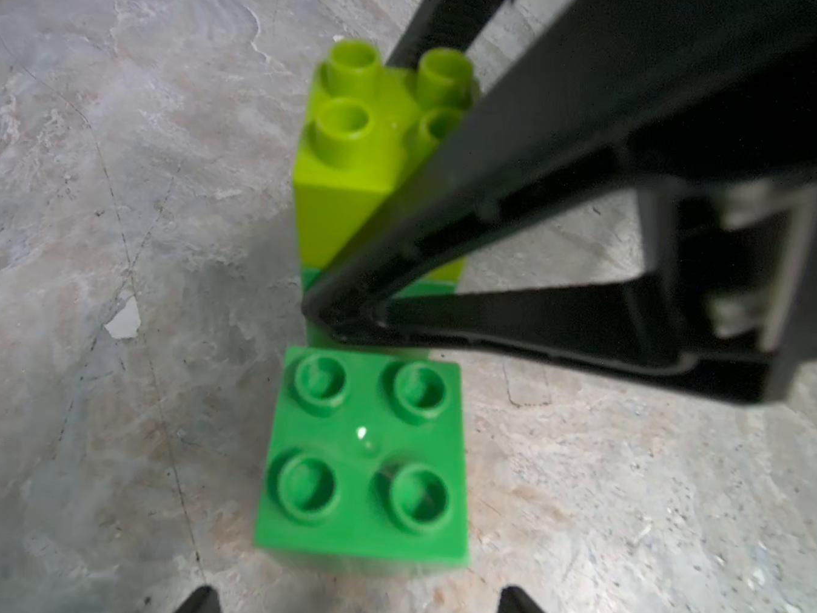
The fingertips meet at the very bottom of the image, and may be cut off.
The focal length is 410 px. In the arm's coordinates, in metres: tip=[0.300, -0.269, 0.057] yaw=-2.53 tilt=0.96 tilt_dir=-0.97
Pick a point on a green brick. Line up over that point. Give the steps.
Green brick: pixel (362, 467)
Going straight down, the gripper lands at: (355, 598)
Error right in the image ≈ -0.001 m
Error up in the image ≈ 0.016 m
Image right, in the arm's axes = (cos(yaw), sin(yaw)) = (cos(-2.53), sin(-2.53)) = (-0.819, -0.574)
Image up, in the arm's axes = (-sin(yaw), cos(yaw)) = (0.574, -0.819)
Move = error right × image right + error up × image up = -0.001 × (-0.819, -0.574) + 0.016 × (0.574, -0.819) = (0.010, -0.013) m
Target = tip + move = (0.300, -0.269) + (0.010, -0.013) = (0.310, -0.282) m
Distance to move = √(0.010² + (-0.013)²) = 0.016 m
Already lined up (within 0.02 m)? 0.016 < 0.02, so yes
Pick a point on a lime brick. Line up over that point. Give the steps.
Lime brick: pixel (345, 183)
Going straight down, the gripper lands at: (355, 598)
Error right in the image ≈ -0.004 m
Error up in the image ≈ 0.052 m
Image right, in the arm's axes = (cos(yaw), sin(yaw)) = (cos(-2.53), sin(-2.53)) = (-0.819, -0.574)
Image up, in the arm's axes = (-sin(yaw), cos(yaw)) = (0.574, -0.819)
Move = error right × image right + error up × image up = -0.004 × (-0.819, -0.574) + 0.052 × (0.574, -0.819) = (0.033, -0.040) m
Target = tip + move = (0.300, -0.269) + (0.033, -0.040) = (0.333, -0.309) m
Distance to move = √(0.033² + (-0.040)²) = 0.052 m
Already lined up (within 0.02 m)? 0.052 ≥ 0.02, so no
